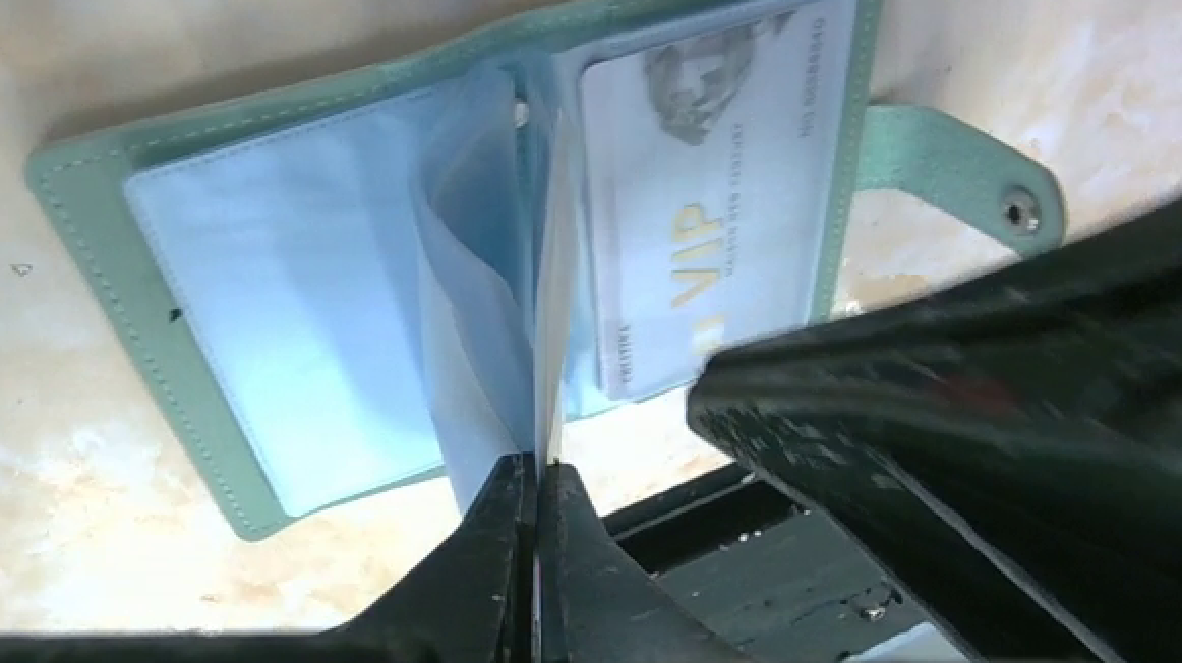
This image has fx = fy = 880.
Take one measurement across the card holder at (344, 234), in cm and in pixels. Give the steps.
True size ≈ 18.4 cm
Edges: (133, 355), (960, 126)
Size in pixels = sqrt((960 - 133)^2 + (355 - 126)^2) = 858 px
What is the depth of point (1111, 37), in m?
0.207
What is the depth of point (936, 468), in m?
0.115
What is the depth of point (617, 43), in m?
0.156
